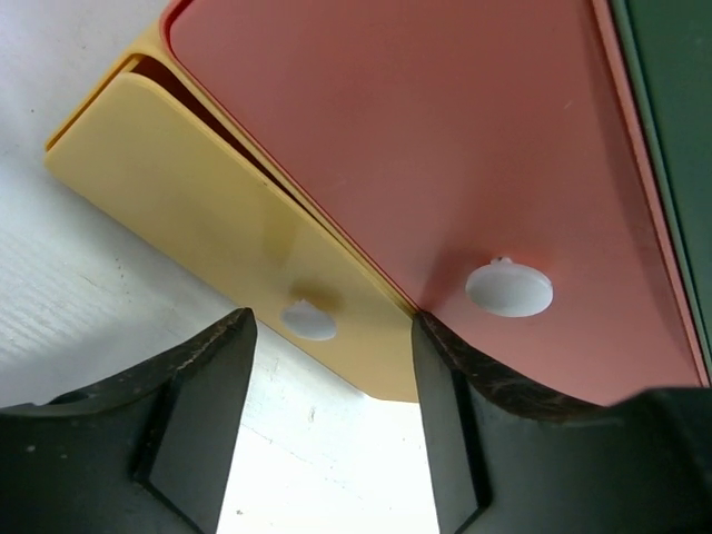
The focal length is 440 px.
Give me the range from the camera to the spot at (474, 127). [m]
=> Approximately 0.077 meters
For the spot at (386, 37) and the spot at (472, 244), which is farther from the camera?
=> The spot at (472, 244)
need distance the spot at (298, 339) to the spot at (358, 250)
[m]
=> Approximately 0.085 meters
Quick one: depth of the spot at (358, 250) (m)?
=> Approximately 0.119 meters
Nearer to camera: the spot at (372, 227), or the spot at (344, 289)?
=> The spot at (372, 227)
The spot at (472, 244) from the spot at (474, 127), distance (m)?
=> Approximately 0.032 meters
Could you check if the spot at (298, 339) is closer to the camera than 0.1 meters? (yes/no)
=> No
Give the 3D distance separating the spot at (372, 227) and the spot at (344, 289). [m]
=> Approximately 0.035 meters
